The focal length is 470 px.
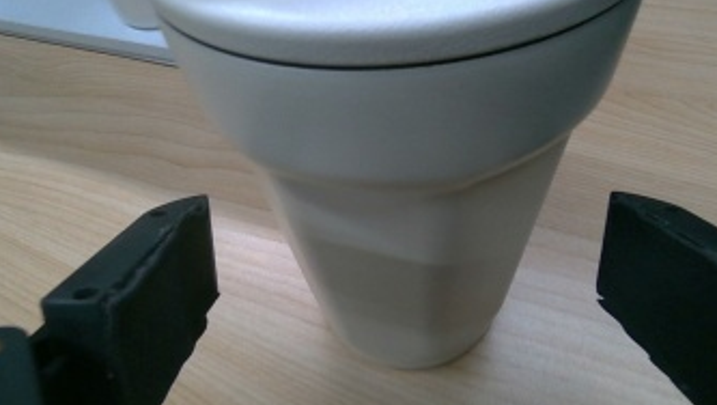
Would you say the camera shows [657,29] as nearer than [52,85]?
Yes

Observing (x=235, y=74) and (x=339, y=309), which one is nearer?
(x=235, y=74)

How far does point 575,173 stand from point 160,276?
0.198 m

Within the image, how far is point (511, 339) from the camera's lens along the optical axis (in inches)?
6.78

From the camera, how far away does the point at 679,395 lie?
0.508ft

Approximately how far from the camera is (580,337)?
0.558 ft

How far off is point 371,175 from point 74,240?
0.664 feet

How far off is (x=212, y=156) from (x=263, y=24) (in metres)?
0.202

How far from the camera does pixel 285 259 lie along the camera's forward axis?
20.4 centimetres

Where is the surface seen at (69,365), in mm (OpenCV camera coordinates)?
(-38, 22, 63)

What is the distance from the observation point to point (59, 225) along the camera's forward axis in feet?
0.756

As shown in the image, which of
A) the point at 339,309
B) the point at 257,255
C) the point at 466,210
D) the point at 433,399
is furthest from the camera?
the point at 257,255

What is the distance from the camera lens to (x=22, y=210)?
23.9 centimetres

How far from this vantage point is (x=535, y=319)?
176mm

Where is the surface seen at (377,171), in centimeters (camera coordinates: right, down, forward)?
(0.3, -0.5, 7.5)

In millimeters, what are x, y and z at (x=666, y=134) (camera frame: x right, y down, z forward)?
(154, -34, 228)

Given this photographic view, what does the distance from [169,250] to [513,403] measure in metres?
0.131

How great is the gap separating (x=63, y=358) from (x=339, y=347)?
123 millimetres

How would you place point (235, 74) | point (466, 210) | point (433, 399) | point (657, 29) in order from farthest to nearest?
point (657, 29) > point (433, 399) > point (466, 210) > point (235, 74)

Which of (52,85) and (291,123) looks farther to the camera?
(52,85)

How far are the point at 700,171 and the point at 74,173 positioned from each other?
314 millimetres

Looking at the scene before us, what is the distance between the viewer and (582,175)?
21.7cm

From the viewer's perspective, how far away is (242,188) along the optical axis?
23.4 cm
